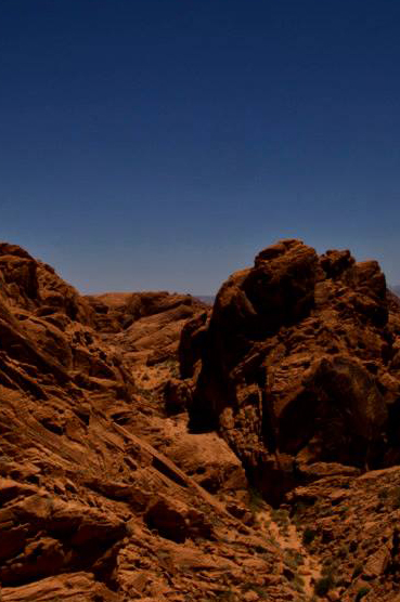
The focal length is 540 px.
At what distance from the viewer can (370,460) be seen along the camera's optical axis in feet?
99.3

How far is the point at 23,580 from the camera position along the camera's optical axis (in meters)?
13.2

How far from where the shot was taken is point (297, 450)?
100 ft

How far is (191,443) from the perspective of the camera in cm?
3004

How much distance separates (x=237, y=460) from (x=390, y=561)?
12.6 metres

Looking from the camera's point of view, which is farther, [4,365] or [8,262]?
[8,262]

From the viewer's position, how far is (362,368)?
103 feet

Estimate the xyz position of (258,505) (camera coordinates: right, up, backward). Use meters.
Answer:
(3.10, -11.05, -29.65)

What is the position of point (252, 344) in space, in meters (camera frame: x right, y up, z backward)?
(3.26, -2.84, -35.03)

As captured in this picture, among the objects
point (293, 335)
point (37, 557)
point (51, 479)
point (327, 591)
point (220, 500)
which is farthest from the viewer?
point (293, 335)

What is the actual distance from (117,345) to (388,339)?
34350mm

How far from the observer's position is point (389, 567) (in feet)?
62.9

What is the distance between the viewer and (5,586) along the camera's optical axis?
12866 millimetres

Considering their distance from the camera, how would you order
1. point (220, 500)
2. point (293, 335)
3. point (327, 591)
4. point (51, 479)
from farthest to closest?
1. point (293, 335)
2. point (220, 500)
3. point (327, 591)
4. point (51, 479)

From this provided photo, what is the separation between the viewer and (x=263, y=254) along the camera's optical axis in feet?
117

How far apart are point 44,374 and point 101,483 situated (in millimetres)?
4818

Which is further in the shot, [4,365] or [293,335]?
[293,335]

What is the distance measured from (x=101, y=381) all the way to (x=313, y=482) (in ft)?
42.8

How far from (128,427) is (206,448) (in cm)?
652

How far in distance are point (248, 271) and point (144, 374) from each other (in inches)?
786

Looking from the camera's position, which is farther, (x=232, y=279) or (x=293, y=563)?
(x=232, y=279)

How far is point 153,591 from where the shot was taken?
15.8 m

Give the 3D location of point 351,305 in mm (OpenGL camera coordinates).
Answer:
(9280, -330, -34290)
